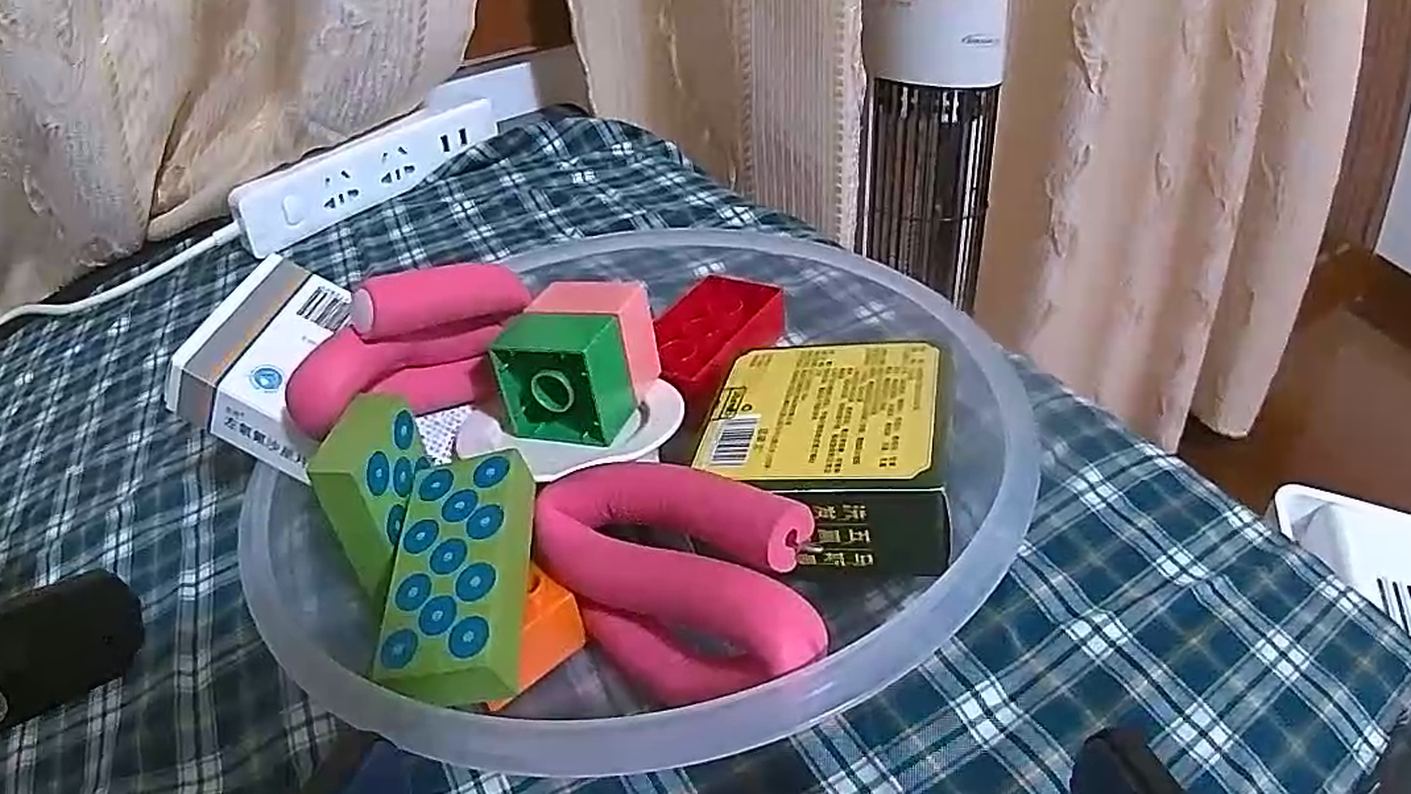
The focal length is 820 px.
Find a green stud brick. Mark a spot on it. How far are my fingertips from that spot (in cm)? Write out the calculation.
Where the fingertips would meet: at (751, 723), depth ~ 12.9 cm
Green stud brick: at (563, 376), depth ~ 21.3 cm
Ahead = object depth - fingertip depth = 21.3 - 12.9 = 8.4 cm
Right of the fingertips ~ -5.0 cm
Down from the fingertips ~ -6.9 cm
Total distance = sqrt(ahead**2 + right**2 + down**2) = sqrt(8.4**2 + (-5.0)**2 + (-6.9)**2) = 12.0 cm
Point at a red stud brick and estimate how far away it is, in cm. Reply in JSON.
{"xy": [720, 323], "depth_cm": 27.5}
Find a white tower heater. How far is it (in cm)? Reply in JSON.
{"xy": [932, 125], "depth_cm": 57.7}
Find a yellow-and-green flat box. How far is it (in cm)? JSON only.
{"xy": [831, 418], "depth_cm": 20.5}
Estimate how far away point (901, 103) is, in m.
0.564
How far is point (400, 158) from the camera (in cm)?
45.6
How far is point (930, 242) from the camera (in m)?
0.655
